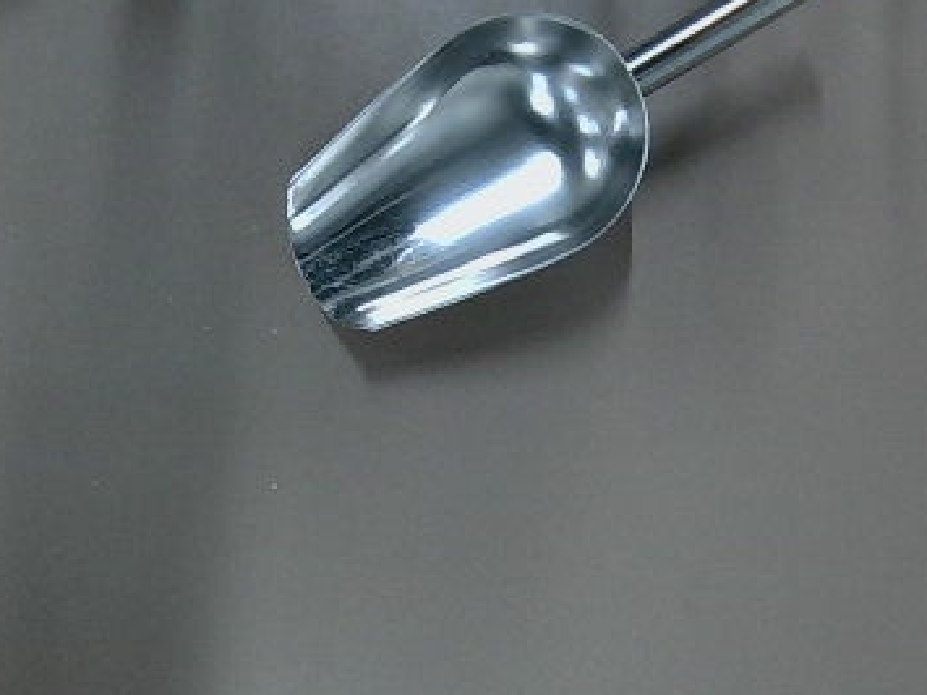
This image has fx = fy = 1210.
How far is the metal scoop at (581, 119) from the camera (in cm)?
46.7
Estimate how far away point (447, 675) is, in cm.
47.1
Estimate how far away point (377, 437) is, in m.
0.483
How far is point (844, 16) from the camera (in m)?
0.507
